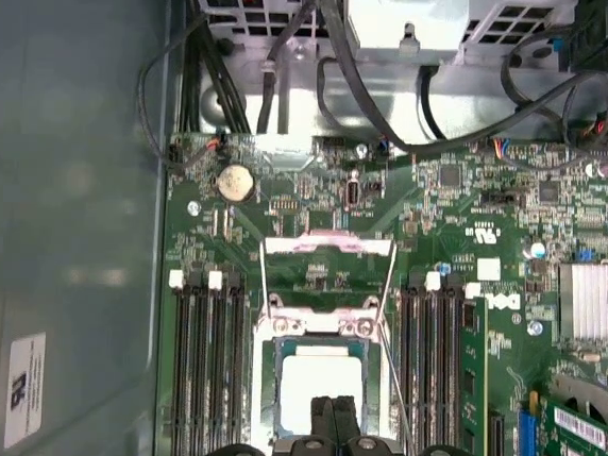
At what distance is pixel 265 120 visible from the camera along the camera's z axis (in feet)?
0.856

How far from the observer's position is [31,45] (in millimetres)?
127

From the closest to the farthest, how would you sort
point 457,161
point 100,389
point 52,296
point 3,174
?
1. point 3,174
2. point 52,296
3. point 100,389
4. point 457,161

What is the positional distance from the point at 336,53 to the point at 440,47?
0.139ft

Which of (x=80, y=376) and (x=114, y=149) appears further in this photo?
(x=114, y=149)

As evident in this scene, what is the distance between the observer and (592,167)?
0.807ft

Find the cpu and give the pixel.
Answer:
(319, 390)

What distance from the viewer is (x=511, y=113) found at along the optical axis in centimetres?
26.3

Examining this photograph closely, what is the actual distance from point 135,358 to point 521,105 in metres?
0.249

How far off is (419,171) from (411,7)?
9.7cm

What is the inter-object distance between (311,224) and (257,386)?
0.311 ft

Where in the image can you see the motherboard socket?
(269, 405)

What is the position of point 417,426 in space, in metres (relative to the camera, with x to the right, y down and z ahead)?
(0.063, 0.110, 0.228)

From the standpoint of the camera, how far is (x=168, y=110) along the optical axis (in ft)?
0.814

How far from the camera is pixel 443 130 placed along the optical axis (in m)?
0.261

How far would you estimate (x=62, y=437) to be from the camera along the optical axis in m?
0.143

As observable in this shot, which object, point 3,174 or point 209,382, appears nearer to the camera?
point 3,174

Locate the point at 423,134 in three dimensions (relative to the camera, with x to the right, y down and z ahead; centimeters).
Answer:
(7.4, -5.8, 26.1)

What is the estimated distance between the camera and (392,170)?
9.66 inches
